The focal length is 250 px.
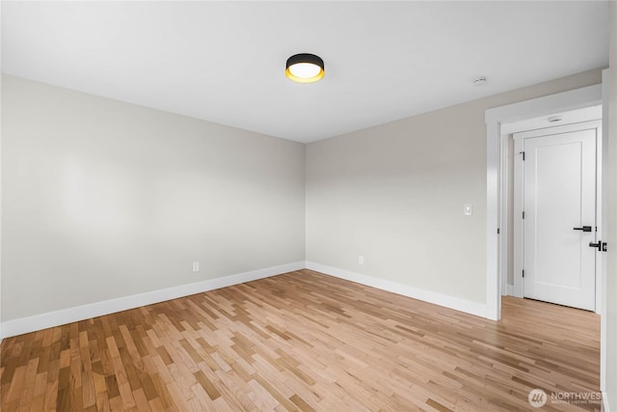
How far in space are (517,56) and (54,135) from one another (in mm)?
4511

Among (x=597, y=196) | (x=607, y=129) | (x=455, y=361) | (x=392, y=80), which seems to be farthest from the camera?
(x=597, y=196)

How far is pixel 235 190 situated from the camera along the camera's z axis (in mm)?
4070

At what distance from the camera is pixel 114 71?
2.35 meters

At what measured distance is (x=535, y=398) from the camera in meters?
1.64

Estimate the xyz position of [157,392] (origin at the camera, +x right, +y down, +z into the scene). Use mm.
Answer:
(-1029, 1269, 1690)

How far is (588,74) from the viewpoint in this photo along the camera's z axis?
7.52 ft

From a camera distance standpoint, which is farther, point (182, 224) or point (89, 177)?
point (182, 224)

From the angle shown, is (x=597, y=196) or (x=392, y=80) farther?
(x=597, y=196)

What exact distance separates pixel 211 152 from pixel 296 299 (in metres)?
2.50

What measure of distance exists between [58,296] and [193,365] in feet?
6.19

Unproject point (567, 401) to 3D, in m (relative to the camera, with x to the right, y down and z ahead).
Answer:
(1.69, 1.28, 1.62)

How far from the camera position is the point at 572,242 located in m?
3.16

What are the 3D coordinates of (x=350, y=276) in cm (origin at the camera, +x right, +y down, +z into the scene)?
(72, 121, 426)

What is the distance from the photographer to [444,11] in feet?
5.28

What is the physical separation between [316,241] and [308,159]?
167 centimetres

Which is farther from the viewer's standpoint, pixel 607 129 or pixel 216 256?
pixel 216 256

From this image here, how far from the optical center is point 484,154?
9.45ft

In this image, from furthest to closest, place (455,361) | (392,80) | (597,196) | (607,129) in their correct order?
(597,196), (392,80), (455,361), (607,129)

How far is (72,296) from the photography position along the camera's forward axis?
2.71m

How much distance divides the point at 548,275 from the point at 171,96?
210 inches

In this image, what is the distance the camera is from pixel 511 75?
2.40 m

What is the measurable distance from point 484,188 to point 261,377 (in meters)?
3.00
